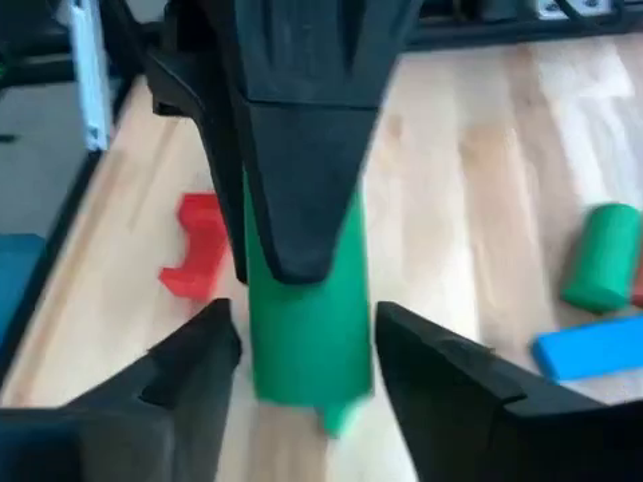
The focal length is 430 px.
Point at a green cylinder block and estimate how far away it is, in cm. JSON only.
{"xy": [598, 287], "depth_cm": 23.8}
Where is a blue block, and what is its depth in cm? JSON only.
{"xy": [624, 343], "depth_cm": 23.1}
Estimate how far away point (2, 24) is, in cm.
50.5
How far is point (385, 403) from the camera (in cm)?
25.3
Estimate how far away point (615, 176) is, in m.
0.30
